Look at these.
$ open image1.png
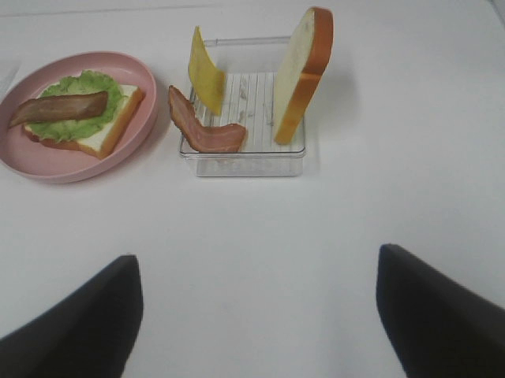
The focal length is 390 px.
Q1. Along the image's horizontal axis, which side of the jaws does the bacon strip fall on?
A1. Left.

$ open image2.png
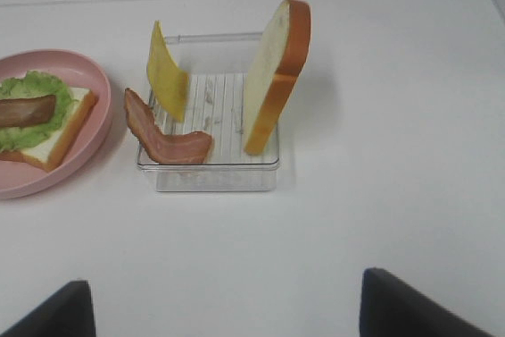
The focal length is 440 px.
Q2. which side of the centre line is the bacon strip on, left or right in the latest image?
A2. Left.

